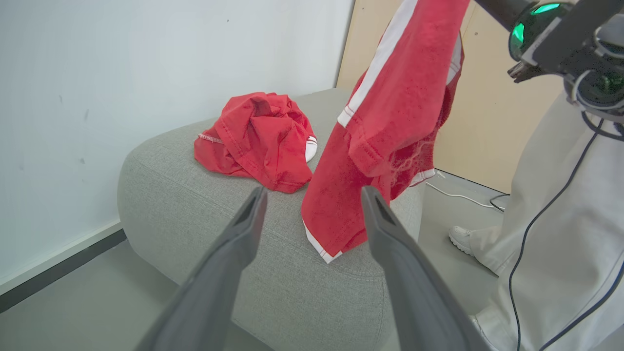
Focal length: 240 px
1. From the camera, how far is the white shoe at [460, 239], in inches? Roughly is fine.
37 inches
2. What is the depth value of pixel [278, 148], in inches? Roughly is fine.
15 inches
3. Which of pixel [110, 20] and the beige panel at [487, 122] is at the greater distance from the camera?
the beige panel at [487, 122]
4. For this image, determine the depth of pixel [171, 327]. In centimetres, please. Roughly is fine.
5 centimetres
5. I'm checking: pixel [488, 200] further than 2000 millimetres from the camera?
nope
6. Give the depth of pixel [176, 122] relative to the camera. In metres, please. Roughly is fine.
0.64 metres
